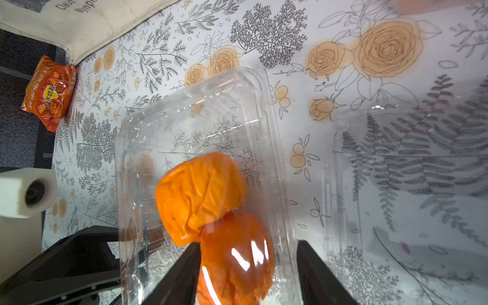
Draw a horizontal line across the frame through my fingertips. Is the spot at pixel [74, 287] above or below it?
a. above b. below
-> b
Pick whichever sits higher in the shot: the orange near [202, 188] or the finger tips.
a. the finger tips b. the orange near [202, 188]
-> b
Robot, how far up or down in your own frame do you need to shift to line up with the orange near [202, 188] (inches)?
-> 0.4 inches up
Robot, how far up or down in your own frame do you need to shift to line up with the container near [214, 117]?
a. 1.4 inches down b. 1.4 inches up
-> b
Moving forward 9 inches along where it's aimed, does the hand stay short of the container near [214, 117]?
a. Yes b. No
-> b
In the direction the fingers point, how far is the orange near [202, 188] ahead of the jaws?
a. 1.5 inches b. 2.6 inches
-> a
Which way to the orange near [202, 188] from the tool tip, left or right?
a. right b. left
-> b
